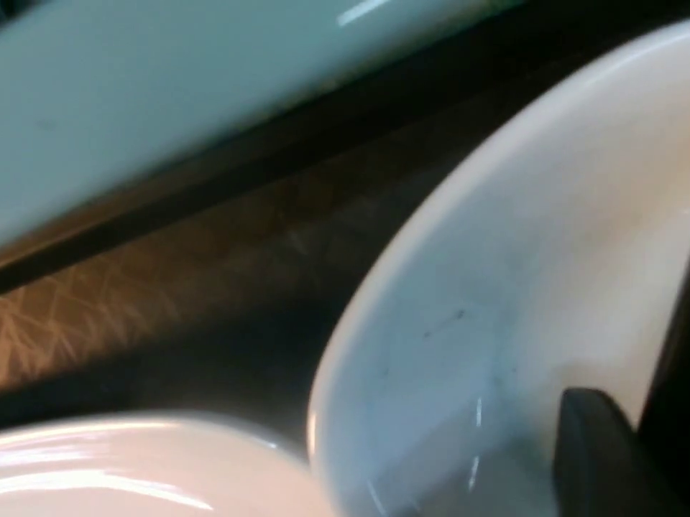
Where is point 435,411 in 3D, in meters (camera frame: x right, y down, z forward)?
(0.018, 0.031, 0.132)

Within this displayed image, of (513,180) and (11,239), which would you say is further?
(11,239)

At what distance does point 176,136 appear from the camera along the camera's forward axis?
0.13 meters

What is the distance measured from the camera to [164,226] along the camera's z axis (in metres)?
0.14

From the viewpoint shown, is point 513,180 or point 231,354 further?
point 231,354

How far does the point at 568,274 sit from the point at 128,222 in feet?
0.30

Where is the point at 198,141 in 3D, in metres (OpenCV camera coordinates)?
(-0.029, -0.023, 0.132)

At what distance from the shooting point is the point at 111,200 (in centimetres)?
13.9

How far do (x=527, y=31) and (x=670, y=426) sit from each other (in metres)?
0.07

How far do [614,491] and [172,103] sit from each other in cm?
10.4

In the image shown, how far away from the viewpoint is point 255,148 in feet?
0.42

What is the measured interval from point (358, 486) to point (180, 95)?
84 mm

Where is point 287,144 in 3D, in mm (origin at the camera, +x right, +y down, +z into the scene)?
(-11, -22, 128)

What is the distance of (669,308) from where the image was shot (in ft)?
0.41

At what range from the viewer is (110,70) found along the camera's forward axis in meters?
0.13

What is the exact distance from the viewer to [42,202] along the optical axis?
14.3cm

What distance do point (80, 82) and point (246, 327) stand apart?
0.194ft

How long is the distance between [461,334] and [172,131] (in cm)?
7.0

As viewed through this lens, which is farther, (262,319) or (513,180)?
(262,319)

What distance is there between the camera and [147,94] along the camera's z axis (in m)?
0.13

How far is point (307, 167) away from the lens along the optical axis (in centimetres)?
13.3
